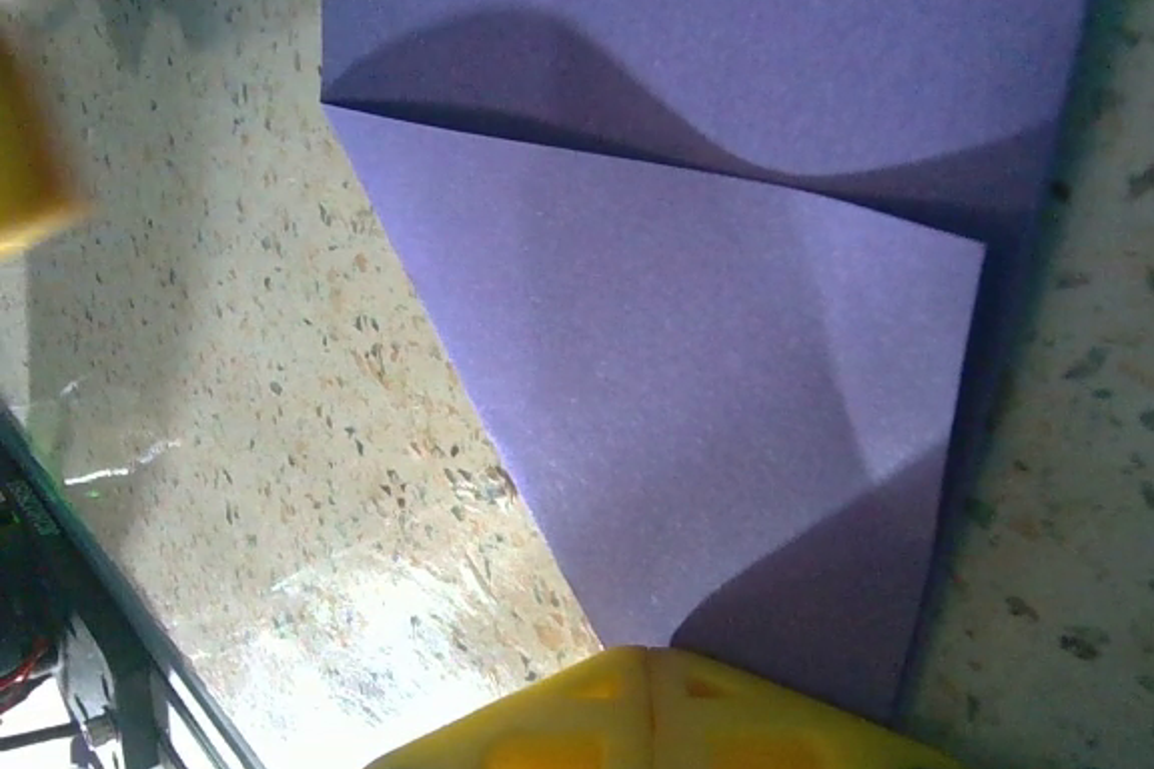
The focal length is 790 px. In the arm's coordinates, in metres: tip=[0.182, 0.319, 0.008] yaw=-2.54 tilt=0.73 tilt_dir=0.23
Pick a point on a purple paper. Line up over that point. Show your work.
Purple paper: pixel (710, 361)
Going straight down, the gripper lands at: (655, 689)
Gap right in the picture ≈ 0.010 m
Gap up in the picture ≈ 0.041 m
Picture right, in the arm's axes = (cos(yaw), sin(yaw)) = (cos(-2.54), sin(-2.54)) = (-0.824, -0.566)
Picture up, in the arm's axes = (-sin(yaw), cos(yaw)) = (0.566, -0.824)
Move = gap right × picture right + gap up × picture up = 0.010 × (-0.824, -0.566) + 0.041 × (0.566, -0.824) = (0.015, -0.039) m
Target = tip + move = (0.182, 0.319) + (0.015, -0.039) = (0.197, 0.280) m
Length of the move = √(0.015² + (-0.039)²) = 0.042 m
Lined up to begin with (within 0.02 m)? 0.042 ≥ 0.02, so no
